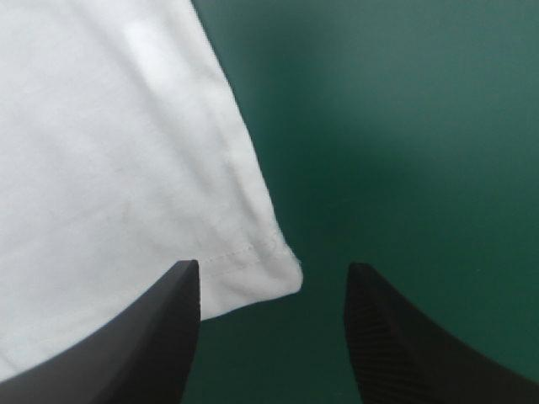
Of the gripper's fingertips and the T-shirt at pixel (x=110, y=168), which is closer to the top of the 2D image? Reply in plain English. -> The T-shirt at pixel (x=110, y=168) is nearer the top of the 2D image than the gripper's fingertips.
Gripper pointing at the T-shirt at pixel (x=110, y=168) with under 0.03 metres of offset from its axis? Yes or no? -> No
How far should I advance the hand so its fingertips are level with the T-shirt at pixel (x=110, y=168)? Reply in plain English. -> Depth-wise, along the approach, the T-shirt at pixel (x=110, y=168) lies in front of the fingers by 3.5 centimetres.
